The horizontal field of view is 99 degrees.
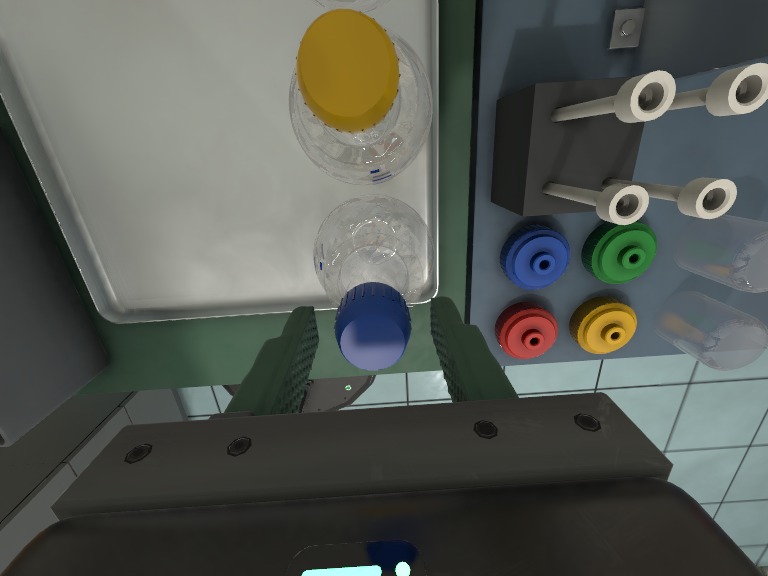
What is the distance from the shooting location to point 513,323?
0.32 meters

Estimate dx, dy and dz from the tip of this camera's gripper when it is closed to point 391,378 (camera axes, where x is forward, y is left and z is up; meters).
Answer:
(1.184, -0.036, -0.356)

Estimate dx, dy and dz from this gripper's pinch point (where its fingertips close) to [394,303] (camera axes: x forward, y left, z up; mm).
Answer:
(-17, -10, 9)

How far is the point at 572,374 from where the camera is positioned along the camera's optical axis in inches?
53.50

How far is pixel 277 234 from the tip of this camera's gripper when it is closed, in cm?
17.3

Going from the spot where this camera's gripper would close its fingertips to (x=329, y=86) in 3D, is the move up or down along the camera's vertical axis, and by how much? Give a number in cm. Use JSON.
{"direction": "up", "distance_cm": 8.0}

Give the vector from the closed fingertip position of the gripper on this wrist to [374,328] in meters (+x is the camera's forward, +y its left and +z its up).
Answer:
(-0.023, -0.001, -0.002)

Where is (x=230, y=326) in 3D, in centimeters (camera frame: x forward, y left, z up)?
(33.5, 15.7, -3.9)

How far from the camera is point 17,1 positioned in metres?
0.23

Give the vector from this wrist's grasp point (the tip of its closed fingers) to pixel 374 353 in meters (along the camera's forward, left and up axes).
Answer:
(-0.018, -0.001, -0.013)

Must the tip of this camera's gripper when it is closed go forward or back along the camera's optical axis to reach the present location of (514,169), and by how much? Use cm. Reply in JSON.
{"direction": "forward", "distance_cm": 7.3}

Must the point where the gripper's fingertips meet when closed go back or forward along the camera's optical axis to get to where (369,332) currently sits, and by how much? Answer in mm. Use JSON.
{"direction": "back", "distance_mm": 23}

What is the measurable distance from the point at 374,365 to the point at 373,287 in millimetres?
36

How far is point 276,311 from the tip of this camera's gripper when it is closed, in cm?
17.2

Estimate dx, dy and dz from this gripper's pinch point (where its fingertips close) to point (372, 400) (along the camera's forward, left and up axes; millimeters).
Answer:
(1226, 44, -461)

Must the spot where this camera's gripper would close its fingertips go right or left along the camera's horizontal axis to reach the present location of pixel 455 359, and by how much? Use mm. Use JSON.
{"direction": "right", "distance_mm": 29}

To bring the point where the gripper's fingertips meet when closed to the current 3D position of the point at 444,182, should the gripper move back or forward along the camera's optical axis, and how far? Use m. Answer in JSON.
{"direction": "forward", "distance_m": 0.122}

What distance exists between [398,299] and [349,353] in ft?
0.11

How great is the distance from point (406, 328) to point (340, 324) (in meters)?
0.03

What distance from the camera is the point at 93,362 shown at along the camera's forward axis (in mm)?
327
